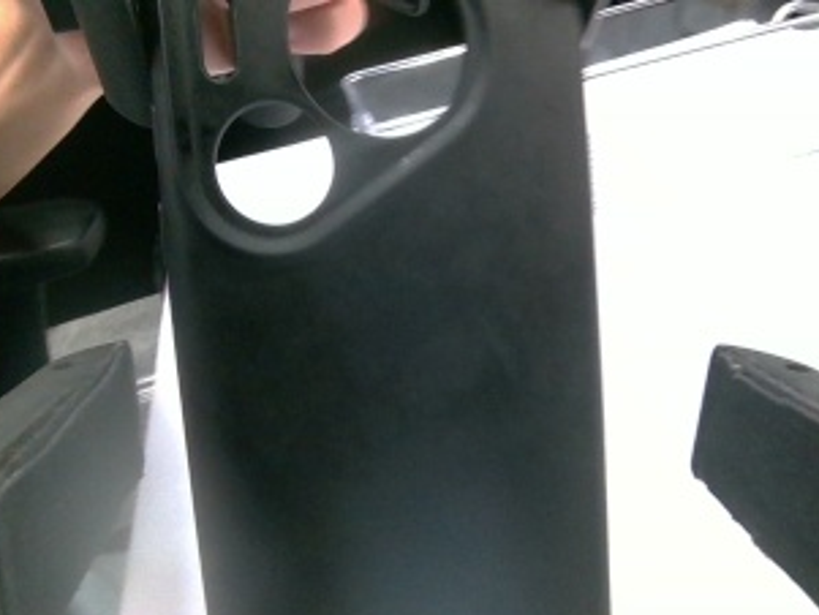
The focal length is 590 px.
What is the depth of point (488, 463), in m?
0.086
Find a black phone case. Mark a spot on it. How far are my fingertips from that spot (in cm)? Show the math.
Where the fingertips would meet: at (407, 360), depth ≈ 11.2 cm
Black phone case: at (387, 322), depth ≈ 8.2 cm
Ahead = object depth - fingertip depth = 8.2 - 11.2 = -3.0 cm
Right of the fingertips ≈ -0.5 cm
Down from the fingertips ≈ -0.7 cm
Straight-line distance = sqrt(ahead^2 + right^2 + down^2) = sqrt((-3.0)^2 + (-0.5)^2 + (-0.7)^2) = 3.1 cm
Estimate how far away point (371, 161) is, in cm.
7.9
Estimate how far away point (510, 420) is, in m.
0.087
